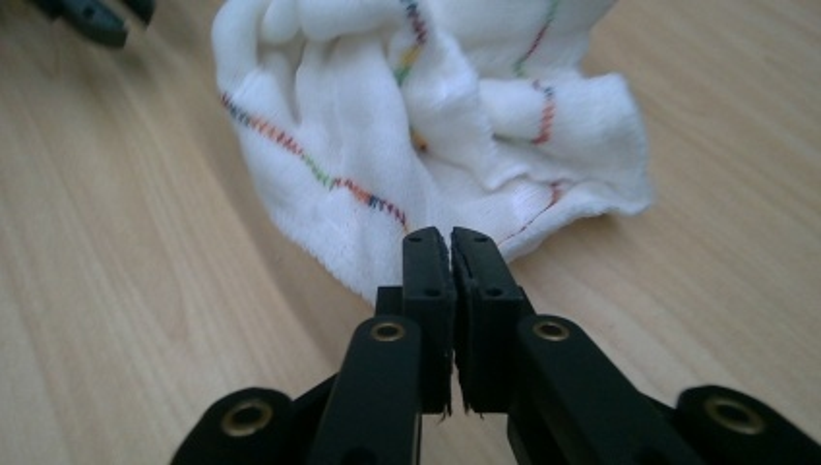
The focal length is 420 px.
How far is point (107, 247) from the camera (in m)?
0.149
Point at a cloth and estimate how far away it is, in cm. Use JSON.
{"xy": [423, 117], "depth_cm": 12.6}
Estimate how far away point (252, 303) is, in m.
0.143
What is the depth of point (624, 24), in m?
0.221
